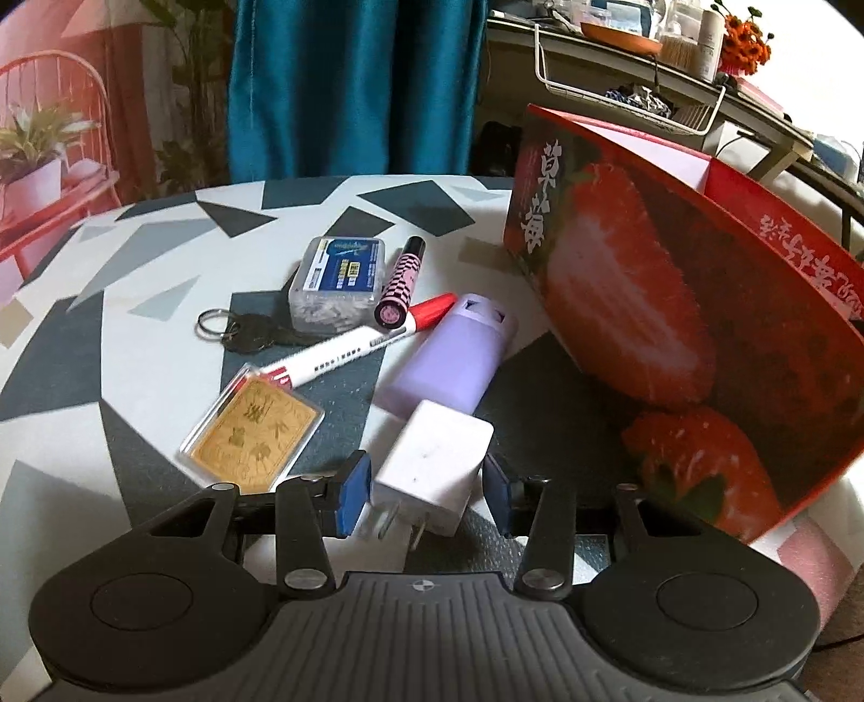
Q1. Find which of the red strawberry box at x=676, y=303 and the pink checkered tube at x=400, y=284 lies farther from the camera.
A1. The pink checkered tube is deeper.

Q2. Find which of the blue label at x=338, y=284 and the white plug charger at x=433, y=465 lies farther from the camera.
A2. The blue label is deeper.

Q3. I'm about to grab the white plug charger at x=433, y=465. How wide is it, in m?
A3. Somewhere near 0.032 m.

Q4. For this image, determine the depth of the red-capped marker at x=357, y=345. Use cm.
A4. Depth: 20.8 cm.

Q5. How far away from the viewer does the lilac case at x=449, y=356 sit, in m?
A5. The lilac case at x=449, y=356 sits about 0.195 m away.

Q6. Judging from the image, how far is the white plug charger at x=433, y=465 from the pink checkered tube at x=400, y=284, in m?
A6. Close to 0.115 m.

